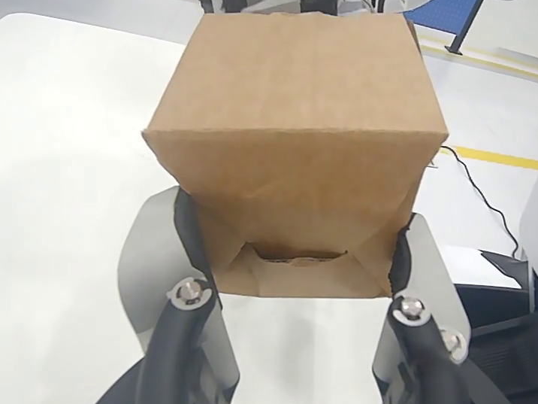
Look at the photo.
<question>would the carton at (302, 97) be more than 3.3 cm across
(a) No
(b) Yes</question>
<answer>(b)</answer>
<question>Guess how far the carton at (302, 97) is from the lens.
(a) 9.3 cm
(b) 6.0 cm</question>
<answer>(a)</answer>
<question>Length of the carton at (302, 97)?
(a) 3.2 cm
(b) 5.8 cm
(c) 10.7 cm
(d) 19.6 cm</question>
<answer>(c)</answer>
